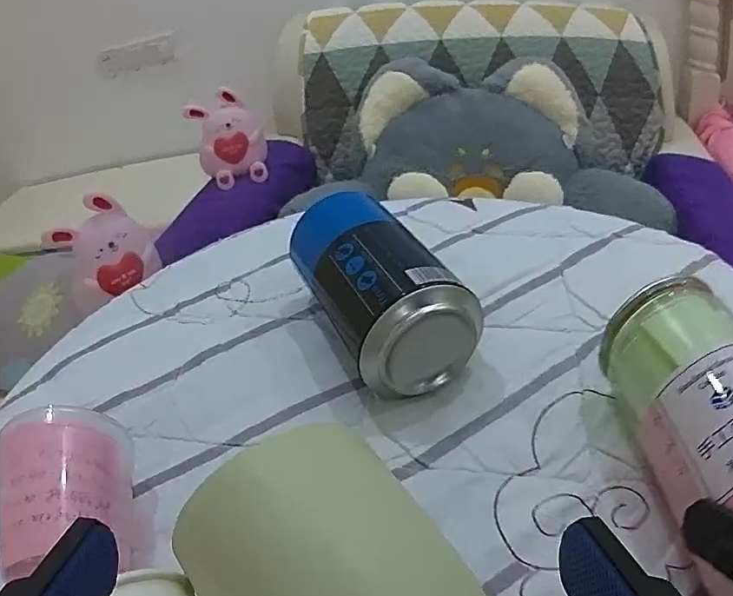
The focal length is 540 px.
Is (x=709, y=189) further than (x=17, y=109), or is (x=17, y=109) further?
(x=17, y=109)

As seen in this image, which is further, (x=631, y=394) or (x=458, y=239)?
(x=458, y=239)

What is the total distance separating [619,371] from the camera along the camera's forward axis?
0.216 metres

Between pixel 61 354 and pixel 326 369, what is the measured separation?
0.621 feet

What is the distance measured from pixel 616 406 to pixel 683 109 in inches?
39.93

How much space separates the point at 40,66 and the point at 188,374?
141.3 cm

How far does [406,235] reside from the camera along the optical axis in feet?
0.878

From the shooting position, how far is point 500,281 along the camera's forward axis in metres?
0.318

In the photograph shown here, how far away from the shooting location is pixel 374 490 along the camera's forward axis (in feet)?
0.486

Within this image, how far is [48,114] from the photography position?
4.269ft

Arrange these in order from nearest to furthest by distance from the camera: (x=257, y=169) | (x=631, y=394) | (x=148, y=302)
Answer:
(x=631, y=394) < (x=148, y=302) < (x=257, y=169)

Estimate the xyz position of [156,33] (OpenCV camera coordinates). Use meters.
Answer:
(-0.489, -0.658, 1.114)

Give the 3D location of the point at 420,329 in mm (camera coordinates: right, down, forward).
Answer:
(23, 13, 229)

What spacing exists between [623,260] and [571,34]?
2.360 feet

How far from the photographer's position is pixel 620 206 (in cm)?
70.9

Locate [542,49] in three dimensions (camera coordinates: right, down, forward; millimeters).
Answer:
(313, -448, 843)

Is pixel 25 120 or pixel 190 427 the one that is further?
pixel 25 120

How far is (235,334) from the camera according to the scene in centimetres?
30.9

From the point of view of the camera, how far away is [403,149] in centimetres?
83.0

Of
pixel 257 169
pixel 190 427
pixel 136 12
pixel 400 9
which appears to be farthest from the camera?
pixel 136 12

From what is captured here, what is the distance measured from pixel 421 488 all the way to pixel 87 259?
0.490 meters

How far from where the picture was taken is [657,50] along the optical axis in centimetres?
80.7

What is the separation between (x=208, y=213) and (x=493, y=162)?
437 millimetres
